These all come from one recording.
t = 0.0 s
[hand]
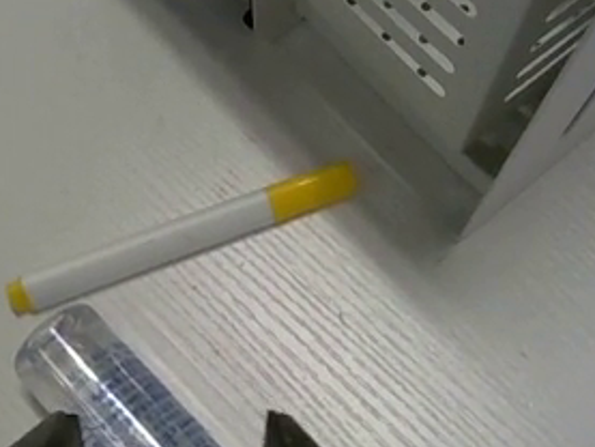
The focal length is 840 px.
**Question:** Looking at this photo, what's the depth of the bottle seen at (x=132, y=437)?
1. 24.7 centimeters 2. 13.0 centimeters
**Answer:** 1

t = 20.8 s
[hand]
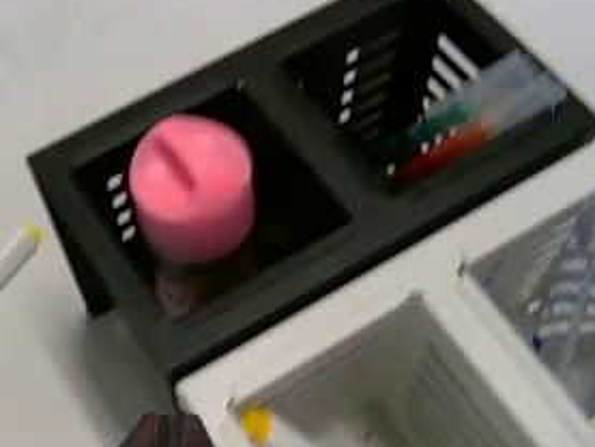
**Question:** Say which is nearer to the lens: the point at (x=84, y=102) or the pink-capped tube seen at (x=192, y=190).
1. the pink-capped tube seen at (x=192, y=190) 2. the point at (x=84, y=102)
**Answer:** 1

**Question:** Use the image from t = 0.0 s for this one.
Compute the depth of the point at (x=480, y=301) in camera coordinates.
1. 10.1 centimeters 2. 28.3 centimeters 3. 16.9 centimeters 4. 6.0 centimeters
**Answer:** 2

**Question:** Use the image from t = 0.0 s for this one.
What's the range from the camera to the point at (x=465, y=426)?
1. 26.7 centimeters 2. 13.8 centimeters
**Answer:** 1

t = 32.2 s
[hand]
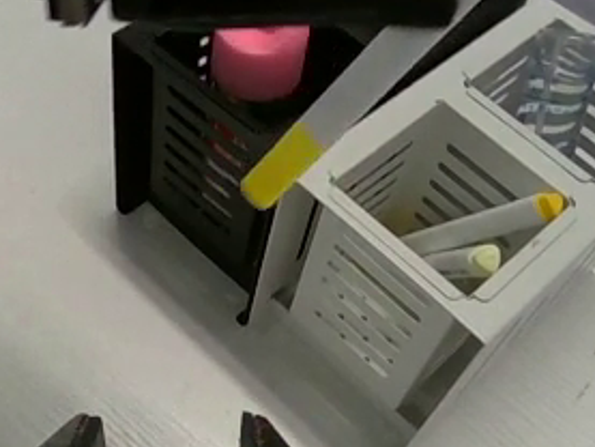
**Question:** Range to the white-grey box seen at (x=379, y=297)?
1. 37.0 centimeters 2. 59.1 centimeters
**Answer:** 1

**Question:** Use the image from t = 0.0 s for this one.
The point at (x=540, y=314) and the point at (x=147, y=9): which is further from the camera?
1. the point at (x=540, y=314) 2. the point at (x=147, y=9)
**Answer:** 2

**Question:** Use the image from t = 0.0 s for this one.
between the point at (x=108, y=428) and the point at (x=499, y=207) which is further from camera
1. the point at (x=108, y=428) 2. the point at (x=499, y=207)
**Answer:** 2

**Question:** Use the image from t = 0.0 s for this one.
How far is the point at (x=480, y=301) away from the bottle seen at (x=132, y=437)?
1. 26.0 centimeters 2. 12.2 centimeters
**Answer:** 2

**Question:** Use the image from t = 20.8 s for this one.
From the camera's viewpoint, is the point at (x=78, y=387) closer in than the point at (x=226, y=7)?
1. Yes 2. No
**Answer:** 1

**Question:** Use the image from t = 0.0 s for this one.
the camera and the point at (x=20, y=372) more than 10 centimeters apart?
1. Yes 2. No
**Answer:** 1

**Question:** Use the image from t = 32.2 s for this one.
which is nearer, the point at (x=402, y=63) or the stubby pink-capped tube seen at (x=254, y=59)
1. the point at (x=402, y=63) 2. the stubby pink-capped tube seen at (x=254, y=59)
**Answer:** 1

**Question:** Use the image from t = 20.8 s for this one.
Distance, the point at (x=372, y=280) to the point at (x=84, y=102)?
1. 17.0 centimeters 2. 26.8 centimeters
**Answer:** 2

